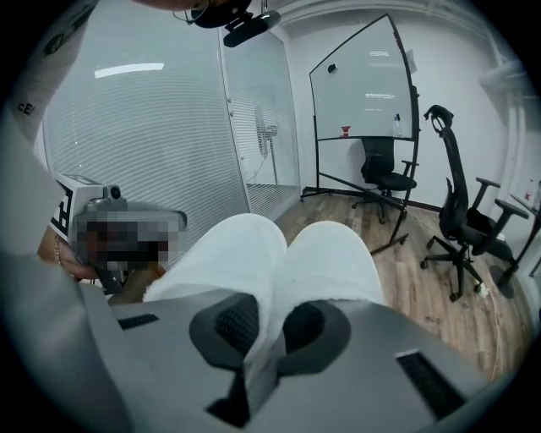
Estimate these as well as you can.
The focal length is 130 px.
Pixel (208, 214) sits 81.6 centimetres from the camera.
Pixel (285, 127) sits 127.3 centimetres from the camera.
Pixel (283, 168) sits 141.0 centimetres from the camera.
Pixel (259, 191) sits 117.0 centimetres from the camera.
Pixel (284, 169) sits 143.2 centimetres from the camera.
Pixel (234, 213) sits 99.7 centimetres from the camera.
